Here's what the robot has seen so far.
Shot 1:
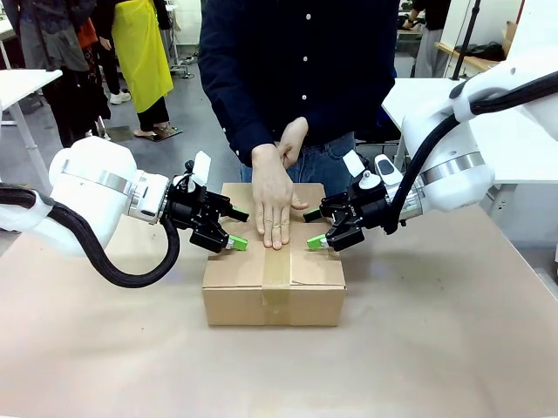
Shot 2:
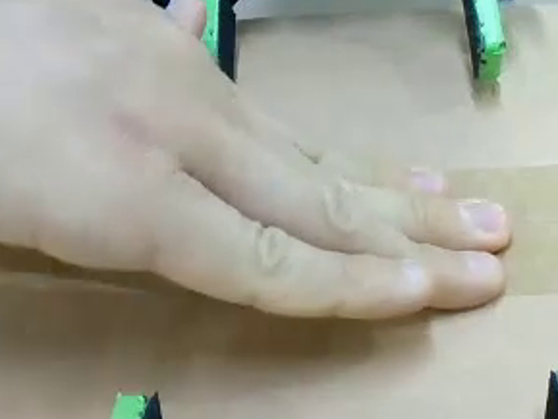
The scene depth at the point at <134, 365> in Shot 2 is 6.9 inches.
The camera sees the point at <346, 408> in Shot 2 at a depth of 6.3 inches.
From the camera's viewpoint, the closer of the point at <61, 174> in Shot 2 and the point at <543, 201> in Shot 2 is the point at <61, 174> in Shot 2.
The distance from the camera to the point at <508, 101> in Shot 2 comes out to 8.9 inches.
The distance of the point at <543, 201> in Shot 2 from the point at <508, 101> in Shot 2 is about 1.9 inches.
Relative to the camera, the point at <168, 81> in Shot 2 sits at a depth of 6.1 inches.
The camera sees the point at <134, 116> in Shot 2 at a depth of 5.8 inches.
